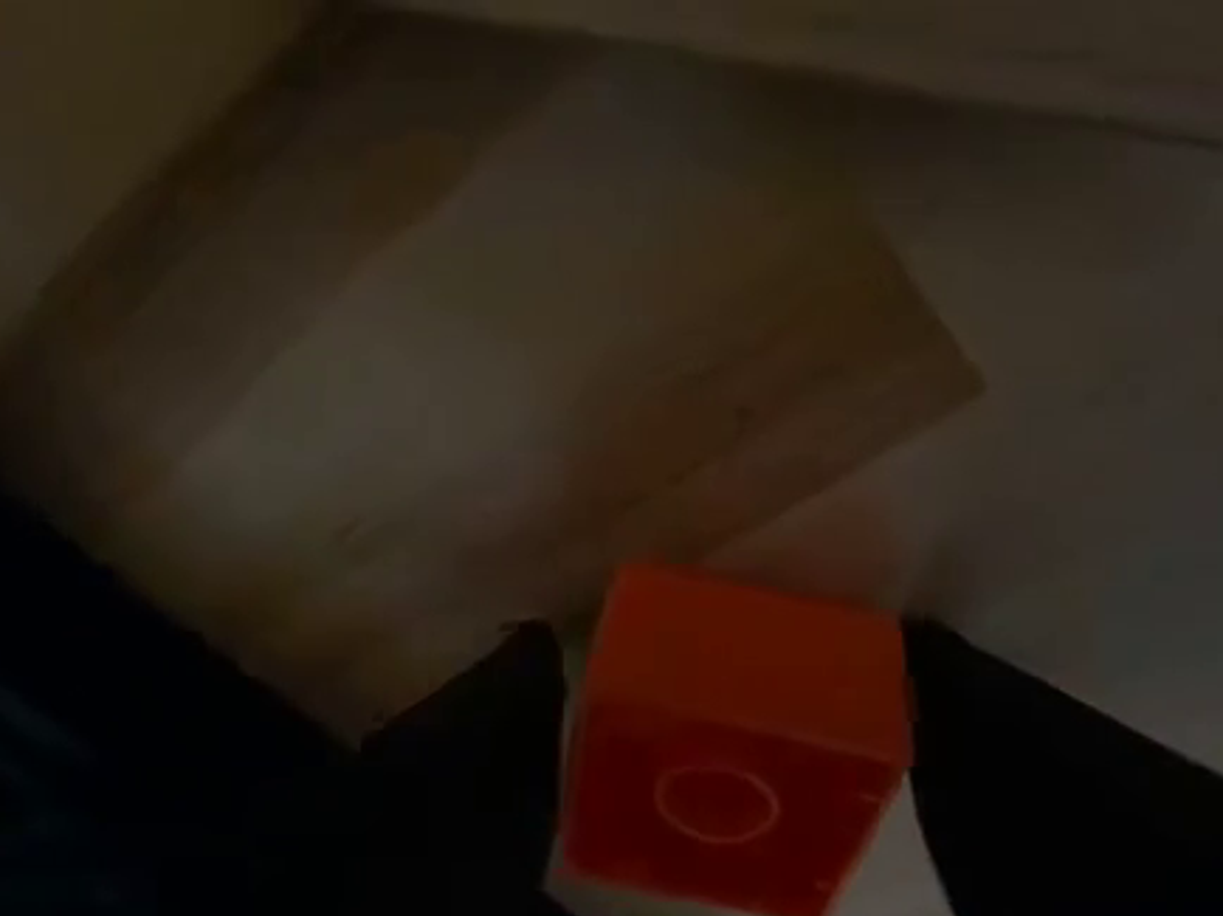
What is the depth value of the small orange-red block at pixel (x=734, y=739)? Round it. Answer in a sentence.

Its depth is about 9 cm.

Tell me the width of the small orange-red block at pixel (x=734, y=739) in the real world. Round it. Tell me briefly.

3 cm wide.

